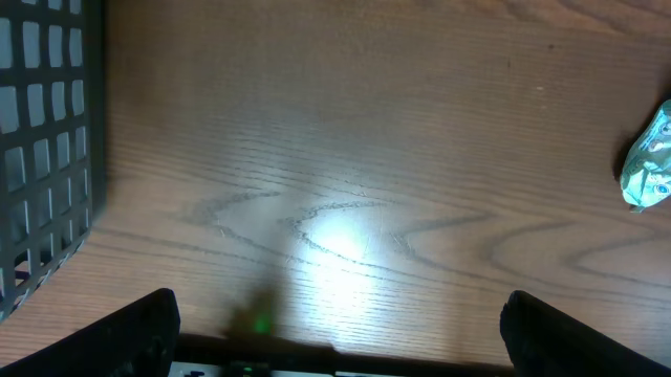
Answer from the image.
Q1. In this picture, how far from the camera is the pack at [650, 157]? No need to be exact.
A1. Approximately 310 mm.

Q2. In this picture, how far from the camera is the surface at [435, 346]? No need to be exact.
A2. Approximately 409 mm.

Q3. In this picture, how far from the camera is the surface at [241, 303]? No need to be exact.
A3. Approximately 385 mm.

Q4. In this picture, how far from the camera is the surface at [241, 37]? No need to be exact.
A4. Approximately 294 mm.

